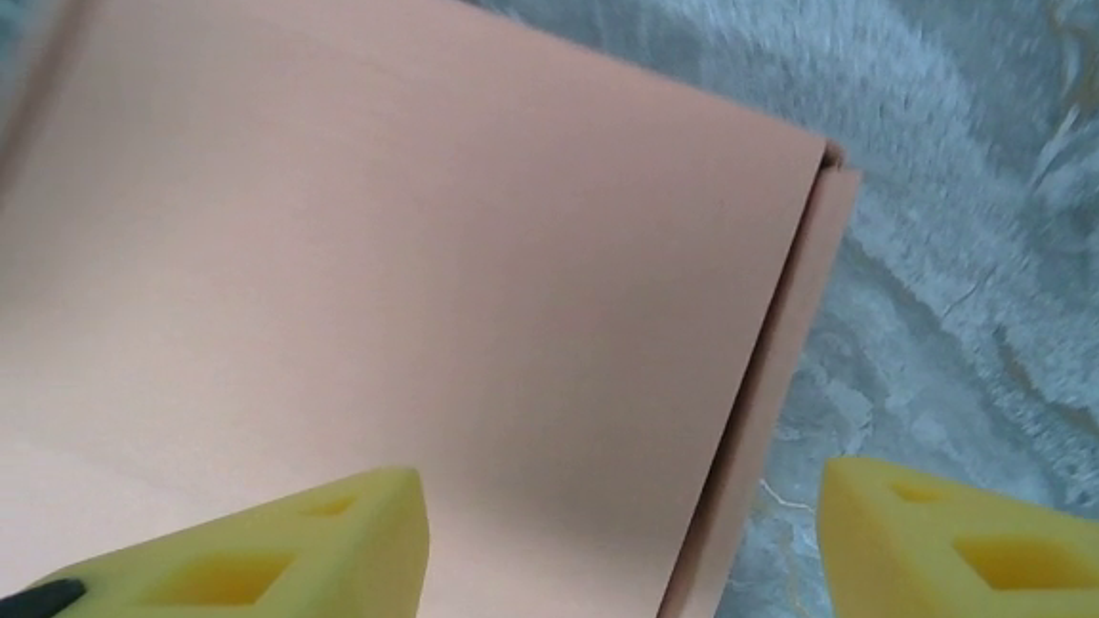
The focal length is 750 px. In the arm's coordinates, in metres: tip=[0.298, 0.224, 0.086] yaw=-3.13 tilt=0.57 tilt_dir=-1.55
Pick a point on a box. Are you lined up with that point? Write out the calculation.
Box: at (336, 222)
Spot straight below the gripper: (621, 444)
Offset right in the image ≈ -0.051 m
Offset up in the image ≈ 0.040 m
Image right, in the arm's axes = (cos(yaw), sin(yaw)) = (cos(-3.13), sin(-3.13)) = (-1.000, -0.012)
Image up, in the arm's axes = (-sin(yaw), cos(yaw)) = (0.012, -1.000)
Move = offset right × image right + offset up × image up = -0.051 × (-1.000, -0.012) + 0.040 × (0.012, -1.000) = (0.051, -0.039) m
Target = tip + move = (0.298, 0.224) + (0.051, -0.039) = (0.349, 0.185) m
Distance to move = √(0.051² + (-0.039)²) = 0.064 m
Lined up (within 0.02 m)? 0.064 ≥ 0.02, so no
